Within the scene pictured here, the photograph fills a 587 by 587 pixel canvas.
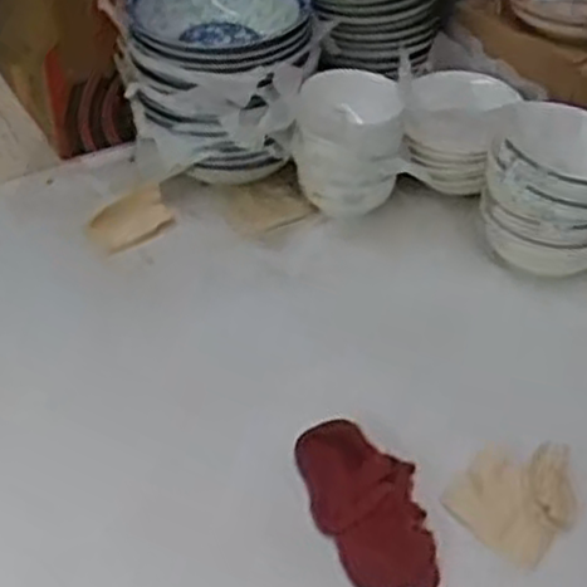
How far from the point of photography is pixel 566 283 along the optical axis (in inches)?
39.43

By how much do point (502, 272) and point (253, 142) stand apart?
30.2 cm

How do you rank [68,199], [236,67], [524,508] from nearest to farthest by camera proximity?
[524,508], [236,67], [68,199]

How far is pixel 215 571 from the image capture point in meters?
0.789

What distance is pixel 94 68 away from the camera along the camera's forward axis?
1.123 m

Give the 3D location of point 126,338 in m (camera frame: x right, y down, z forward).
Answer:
(-0.164, 0.043, 0.934)

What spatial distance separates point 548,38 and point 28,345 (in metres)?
0.647

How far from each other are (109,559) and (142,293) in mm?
286

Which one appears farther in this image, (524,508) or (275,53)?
(275,53)

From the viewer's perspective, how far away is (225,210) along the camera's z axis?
43.26 inches

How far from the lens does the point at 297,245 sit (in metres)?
1.045

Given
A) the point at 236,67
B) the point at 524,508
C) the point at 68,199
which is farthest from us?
the point at 68,199

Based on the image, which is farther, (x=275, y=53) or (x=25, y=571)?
(x=275, y=53)

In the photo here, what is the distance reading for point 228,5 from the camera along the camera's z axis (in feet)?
3.555

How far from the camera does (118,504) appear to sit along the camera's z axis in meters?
0.821

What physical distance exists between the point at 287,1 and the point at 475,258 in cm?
36.4

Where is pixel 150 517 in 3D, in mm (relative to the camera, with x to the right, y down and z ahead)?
(-120, 186, 813)

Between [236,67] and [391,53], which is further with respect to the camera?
[391,53]

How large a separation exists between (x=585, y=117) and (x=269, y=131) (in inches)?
13.37

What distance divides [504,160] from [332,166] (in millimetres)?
186

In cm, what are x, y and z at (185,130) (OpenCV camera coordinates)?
(-12.1, -18.2, 104.2)

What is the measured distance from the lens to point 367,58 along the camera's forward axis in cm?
110.9

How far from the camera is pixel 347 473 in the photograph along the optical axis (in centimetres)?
80.8
